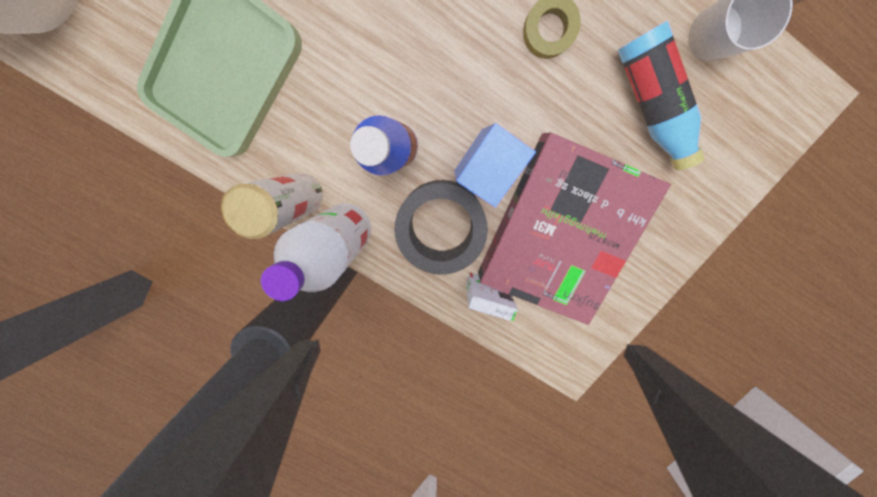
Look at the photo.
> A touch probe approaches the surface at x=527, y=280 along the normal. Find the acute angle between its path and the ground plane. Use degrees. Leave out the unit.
90
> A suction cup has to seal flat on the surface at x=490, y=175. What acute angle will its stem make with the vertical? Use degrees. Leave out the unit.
0
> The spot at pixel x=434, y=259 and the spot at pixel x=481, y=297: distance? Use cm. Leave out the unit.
7
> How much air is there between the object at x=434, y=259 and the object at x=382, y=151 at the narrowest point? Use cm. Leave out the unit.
3
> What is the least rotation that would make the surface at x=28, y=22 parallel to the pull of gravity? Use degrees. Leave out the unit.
14
